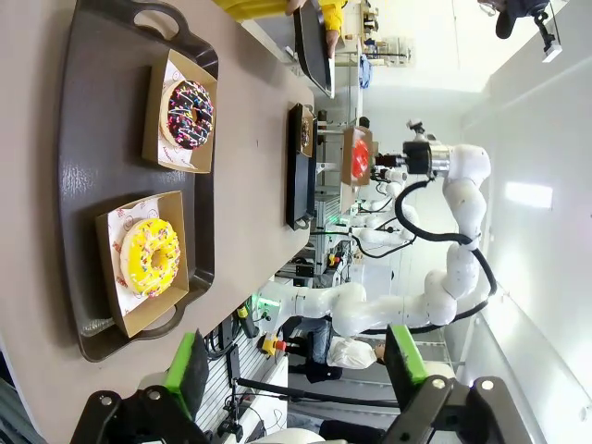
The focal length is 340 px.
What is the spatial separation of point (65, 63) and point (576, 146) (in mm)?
2978

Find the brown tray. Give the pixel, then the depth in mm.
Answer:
(79, 185), 289 mm

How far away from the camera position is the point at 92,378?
30.6cm

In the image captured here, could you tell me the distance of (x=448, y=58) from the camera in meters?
3.900

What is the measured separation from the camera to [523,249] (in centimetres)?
287.2

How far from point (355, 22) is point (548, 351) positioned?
4.568 m

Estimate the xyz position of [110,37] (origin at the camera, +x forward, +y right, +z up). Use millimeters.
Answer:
(291, -205, 210)

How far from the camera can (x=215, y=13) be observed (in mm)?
498

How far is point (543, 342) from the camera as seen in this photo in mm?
2216

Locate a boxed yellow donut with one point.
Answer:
(152,256)

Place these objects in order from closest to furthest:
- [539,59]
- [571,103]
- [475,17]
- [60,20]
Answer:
1. [60,20]
2. [571,103]
3. [539,59]
4. [475,17]

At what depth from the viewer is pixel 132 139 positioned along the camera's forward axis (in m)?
0.359

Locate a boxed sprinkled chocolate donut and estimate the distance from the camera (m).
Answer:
(189, 114), 0.398 m

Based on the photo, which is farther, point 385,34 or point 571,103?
point 385,34

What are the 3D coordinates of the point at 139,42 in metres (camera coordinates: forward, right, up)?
(0.338, -0.191, 0.227)

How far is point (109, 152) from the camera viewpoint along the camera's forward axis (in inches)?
12.84

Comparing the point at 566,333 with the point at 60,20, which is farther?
the point at 566,333

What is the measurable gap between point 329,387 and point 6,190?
168.80 inches

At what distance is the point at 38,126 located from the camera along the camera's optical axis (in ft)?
0.761

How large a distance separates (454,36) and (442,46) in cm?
25.2
